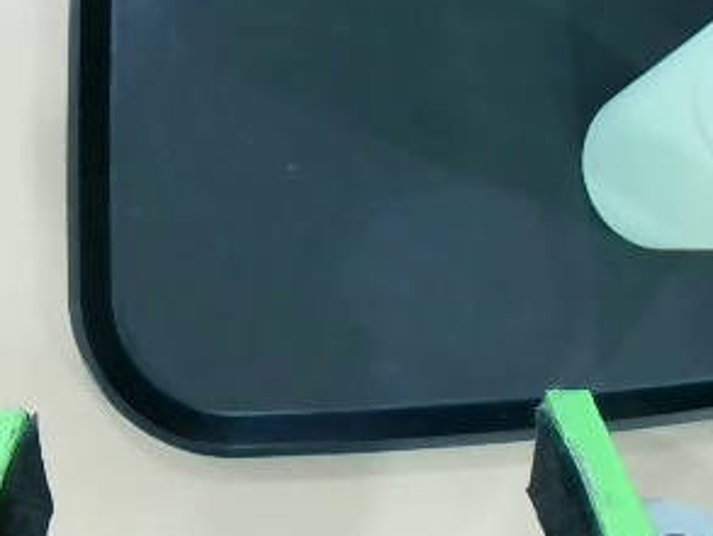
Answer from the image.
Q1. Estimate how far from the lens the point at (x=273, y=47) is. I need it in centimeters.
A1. Around 32.9 centimeters.

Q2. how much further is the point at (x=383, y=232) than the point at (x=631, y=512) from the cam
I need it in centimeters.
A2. Around 22.2 centimeters.

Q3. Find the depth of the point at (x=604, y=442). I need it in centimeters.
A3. Around 12.5 centimeters.

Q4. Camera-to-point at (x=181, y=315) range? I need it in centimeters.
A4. Around 32.1 centimeters.

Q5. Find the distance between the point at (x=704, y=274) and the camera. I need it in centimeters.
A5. Around 35.0 centimeters.

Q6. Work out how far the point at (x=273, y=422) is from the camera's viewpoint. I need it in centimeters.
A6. Around 32.4 centimeters.

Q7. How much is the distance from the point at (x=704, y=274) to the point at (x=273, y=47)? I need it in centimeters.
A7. Around 19.9 centimeters.

